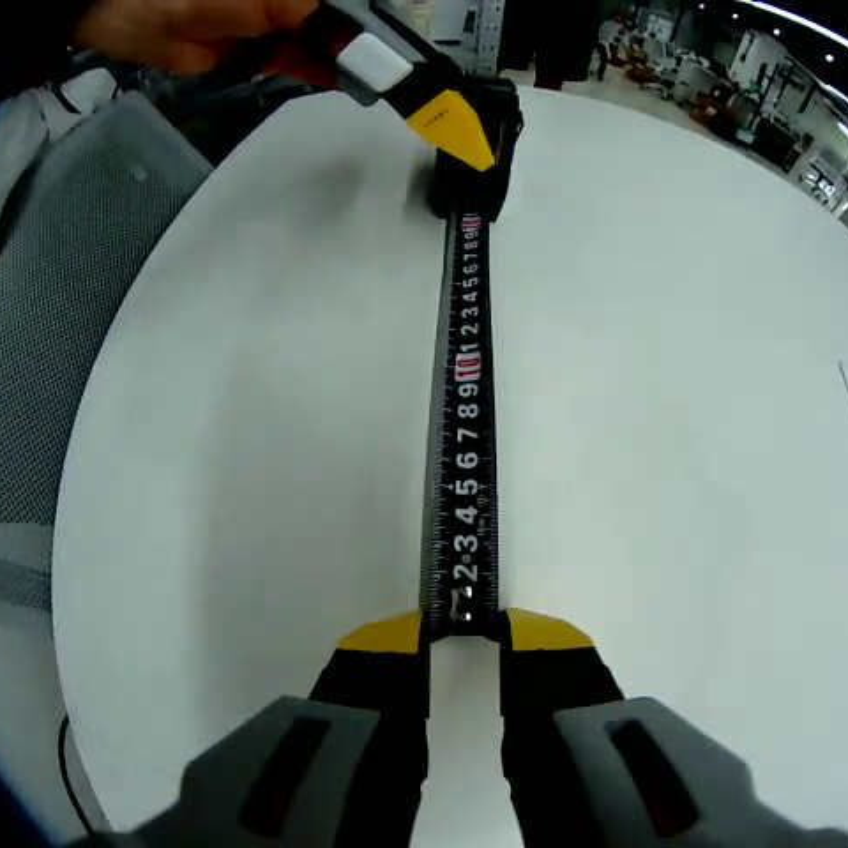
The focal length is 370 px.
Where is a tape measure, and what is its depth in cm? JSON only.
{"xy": [460, 539], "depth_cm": 12.3}
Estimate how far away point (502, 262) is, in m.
0.192
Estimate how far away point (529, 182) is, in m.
0.227
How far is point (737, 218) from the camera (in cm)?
25.7
